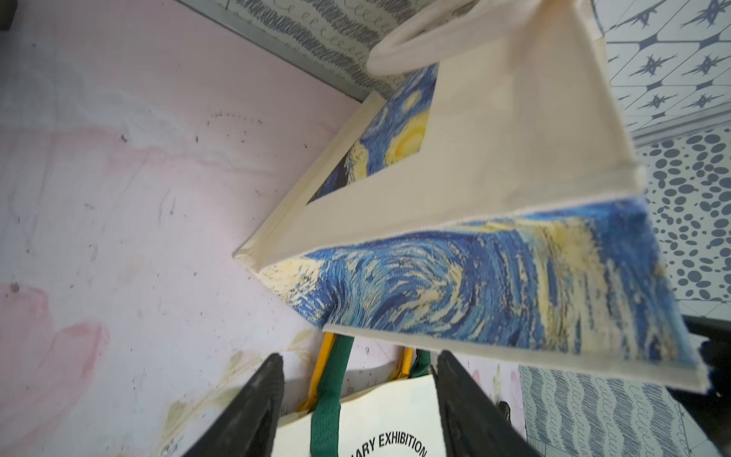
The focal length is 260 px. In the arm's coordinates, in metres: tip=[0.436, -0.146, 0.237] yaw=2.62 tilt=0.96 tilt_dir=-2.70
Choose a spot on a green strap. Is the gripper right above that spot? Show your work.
Green strap: pixel (326, 414)
Going straight down, the gripper lands at: (222, 324)
Offset right in the picture: about 0.106 m
Offset up in the picture: about -0.090 m
Picture right, in the arm's axes = (cos(yaw), sin(yaw)) = (cos(2.62), sin(2.62)) = (-0.867, 0.498)
Picture up, in the arm's axes = (-sin(yaw), cos(yaw)) = (-0.498, -0.867)
Move = offset right * picture right + offset up * picture up = 0.106 * (-0.867, 0.498) + (-0.090) * (-0.498, -0.867) = (-0.047, 0.131) m
Goal = tip + move = (0.436, -0.146) + (-0.047, 0.131) = (0.389, -0.015) m
Length of the move = sqrt((-0.047)^2 + 0.131^2) = 0.139 m
Lined up (within 0.02 m)? 0.139 >= 0.02, so no
